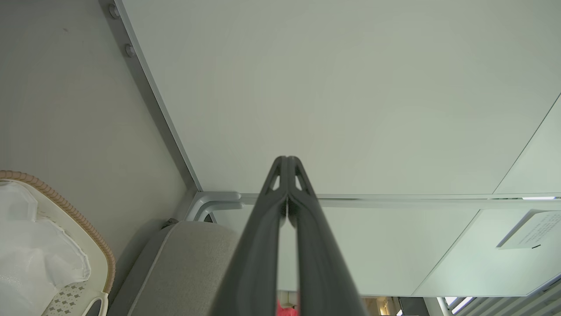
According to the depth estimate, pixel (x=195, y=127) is 688 millimeters from the camera.
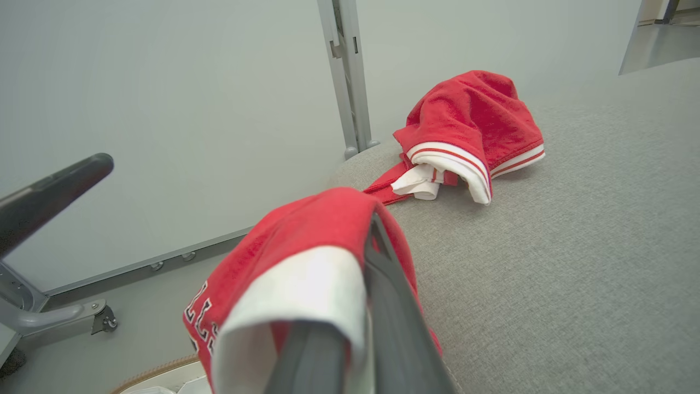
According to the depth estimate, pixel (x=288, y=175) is 744 millimeters from the camera.
